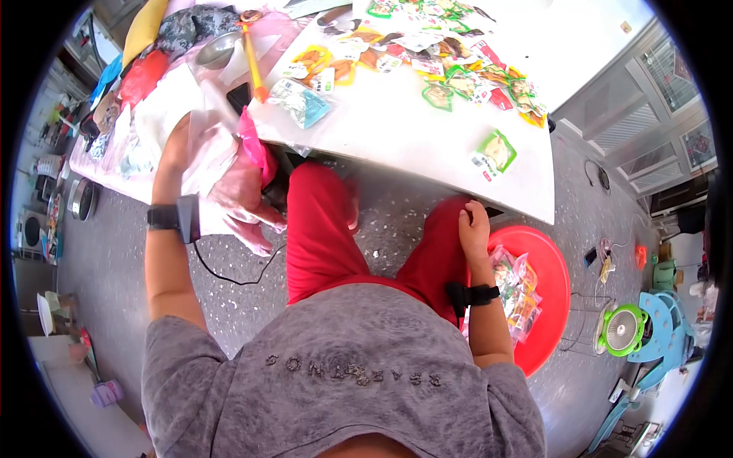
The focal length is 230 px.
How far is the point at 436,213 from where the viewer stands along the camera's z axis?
51.7cm

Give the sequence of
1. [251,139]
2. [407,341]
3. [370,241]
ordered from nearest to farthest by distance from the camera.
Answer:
[407,341] → [251,139] → [370,241]

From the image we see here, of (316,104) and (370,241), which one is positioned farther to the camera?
(370,241)

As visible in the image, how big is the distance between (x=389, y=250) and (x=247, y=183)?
56.7 centimetres

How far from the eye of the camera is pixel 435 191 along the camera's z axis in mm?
922

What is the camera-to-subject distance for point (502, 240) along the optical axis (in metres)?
0.872

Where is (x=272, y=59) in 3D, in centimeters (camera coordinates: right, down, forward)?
(-27.9, -49.9, 50.9)

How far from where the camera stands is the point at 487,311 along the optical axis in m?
0.360

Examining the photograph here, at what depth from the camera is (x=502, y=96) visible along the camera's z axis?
0.484m

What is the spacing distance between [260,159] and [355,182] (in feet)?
1.500

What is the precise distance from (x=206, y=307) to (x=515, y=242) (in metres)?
1.415

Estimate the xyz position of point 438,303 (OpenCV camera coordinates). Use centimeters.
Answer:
(14.4, 14.9, 44.2)

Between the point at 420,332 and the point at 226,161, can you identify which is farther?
the point at 226,161

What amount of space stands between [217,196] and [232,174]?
0.062 m

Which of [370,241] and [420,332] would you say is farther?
[370,241]

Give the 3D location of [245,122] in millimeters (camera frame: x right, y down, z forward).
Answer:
(-278, -244, 442)

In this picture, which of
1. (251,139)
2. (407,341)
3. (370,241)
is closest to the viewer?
(407,341)

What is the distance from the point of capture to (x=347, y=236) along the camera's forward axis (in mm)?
493

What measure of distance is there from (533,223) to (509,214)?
0.559 meters

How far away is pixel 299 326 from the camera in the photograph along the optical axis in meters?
0.230

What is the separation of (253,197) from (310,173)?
19.0 cm

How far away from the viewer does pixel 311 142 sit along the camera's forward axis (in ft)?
1.430

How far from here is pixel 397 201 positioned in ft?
3.029
